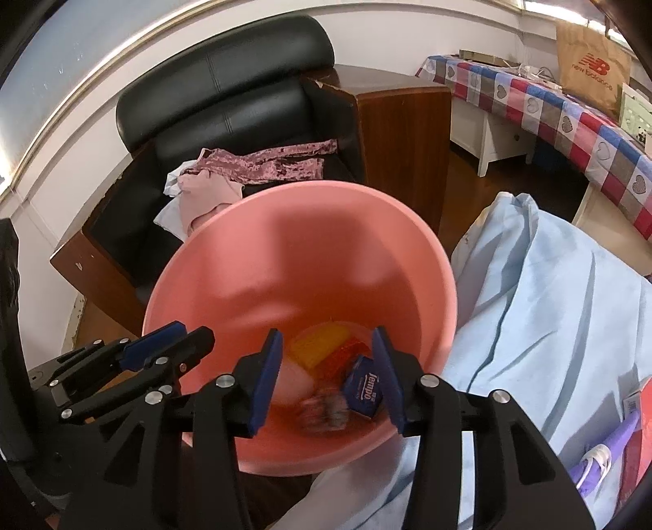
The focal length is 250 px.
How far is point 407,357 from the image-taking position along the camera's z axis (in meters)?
0.09

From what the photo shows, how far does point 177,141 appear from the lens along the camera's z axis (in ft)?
2.08

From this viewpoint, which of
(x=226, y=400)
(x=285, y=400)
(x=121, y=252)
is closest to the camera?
(x=226, y=400)

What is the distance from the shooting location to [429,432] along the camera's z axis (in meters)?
0.05

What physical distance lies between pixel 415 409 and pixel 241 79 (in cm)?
88.9

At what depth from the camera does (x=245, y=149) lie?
0.70 metres

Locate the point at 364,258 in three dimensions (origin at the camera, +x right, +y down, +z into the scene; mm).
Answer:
(36, -11, 249)

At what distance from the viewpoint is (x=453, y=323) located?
0.12 metres

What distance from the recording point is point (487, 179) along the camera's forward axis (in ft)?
3.13

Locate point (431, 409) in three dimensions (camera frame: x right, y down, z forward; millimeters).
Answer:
(32, 43, 64)

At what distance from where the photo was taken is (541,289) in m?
0.14

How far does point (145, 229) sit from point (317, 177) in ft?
1.55

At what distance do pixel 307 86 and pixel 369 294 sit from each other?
0.65 m

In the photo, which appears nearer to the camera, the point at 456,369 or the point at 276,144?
the point at 456,369

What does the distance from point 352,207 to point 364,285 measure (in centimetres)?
9.8

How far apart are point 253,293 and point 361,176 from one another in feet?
0.96

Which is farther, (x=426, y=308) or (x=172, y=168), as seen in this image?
(x=172, y=168)

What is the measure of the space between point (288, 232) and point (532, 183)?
4.238 ft

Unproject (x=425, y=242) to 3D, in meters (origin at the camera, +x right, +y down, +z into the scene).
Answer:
(0.065, -0.018, 0.158)

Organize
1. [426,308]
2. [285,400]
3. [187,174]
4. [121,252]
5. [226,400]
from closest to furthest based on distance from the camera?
1. [226,400]
2. [426,308]
3. [285,400]
4. [121,252]
5. [187,174]

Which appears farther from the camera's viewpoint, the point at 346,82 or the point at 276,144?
the point at 276,144

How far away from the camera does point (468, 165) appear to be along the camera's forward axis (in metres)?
1.04

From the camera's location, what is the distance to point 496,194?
2.907 feet
